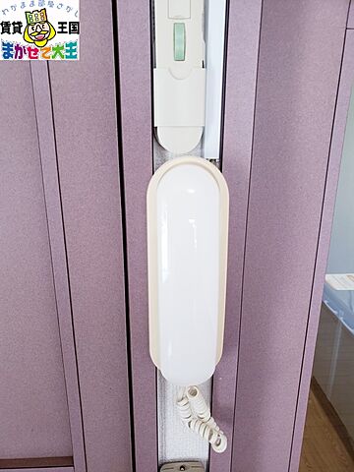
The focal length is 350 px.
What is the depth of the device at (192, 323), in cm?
34.8
